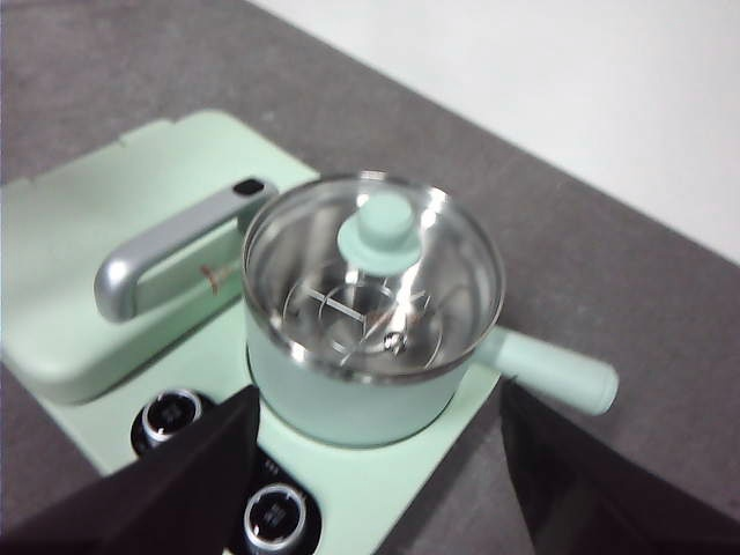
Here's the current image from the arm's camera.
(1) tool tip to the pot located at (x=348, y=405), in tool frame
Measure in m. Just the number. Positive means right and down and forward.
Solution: [-0.017, 0.098, 0.137]
